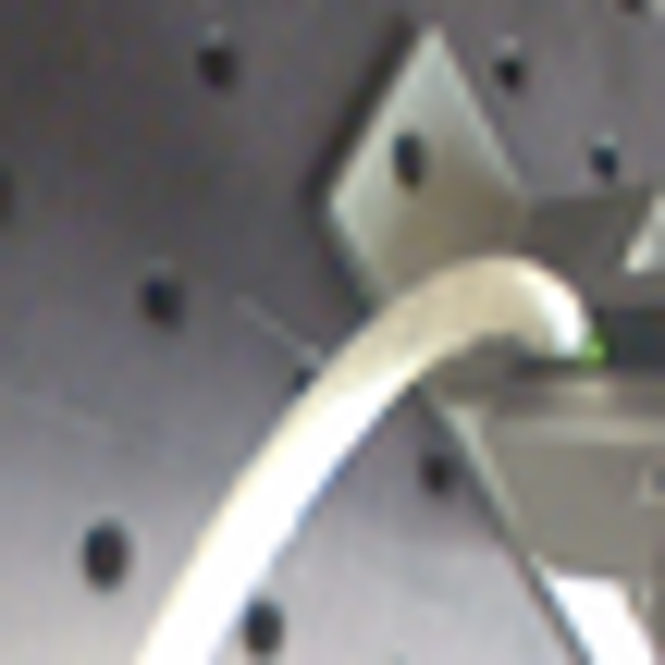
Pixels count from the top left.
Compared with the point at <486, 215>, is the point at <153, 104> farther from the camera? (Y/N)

N.

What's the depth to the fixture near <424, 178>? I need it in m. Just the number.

0.183

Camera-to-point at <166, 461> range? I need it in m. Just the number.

0.158

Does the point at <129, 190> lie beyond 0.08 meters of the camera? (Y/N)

Y.

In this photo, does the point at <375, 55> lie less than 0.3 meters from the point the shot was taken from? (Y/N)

Y.

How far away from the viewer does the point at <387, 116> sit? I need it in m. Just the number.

0.178

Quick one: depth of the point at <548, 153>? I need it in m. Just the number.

0.205

